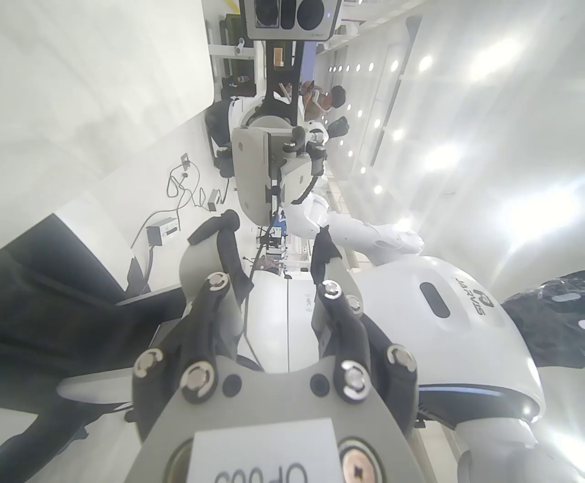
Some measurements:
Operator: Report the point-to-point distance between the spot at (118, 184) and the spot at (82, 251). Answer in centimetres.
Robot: 70.6
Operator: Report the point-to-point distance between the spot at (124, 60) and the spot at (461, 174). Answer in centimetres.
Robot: 512.7
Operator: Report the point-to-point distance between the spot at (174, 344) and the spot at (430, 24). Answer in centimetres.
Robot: 674.6
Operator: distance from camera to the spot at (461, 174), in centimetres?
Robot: 380.5
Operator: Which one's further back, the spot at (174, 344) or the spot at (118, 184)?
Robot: spot at (118, 184)
